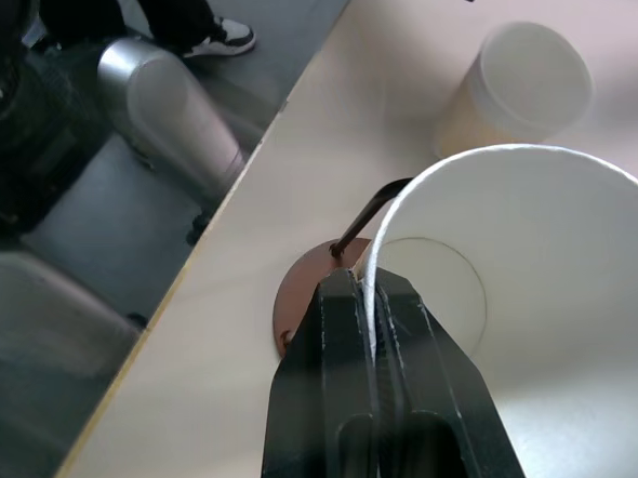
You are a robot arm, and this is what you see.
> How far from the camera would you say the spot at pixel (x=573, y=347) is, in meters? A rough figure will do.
0.12 m
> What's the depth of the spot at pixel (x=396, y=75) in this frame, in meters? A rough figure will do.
0.34 m
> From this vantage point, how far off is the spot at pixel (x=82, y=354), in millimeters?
463 mm
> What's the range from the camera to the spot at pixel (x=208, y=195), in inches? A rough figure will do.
22 in
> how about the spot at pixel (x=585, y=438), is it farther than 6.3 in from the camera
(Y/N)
N
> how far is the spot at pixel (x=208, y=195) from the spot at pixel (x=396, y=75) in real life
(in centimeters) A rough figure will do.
31 cm
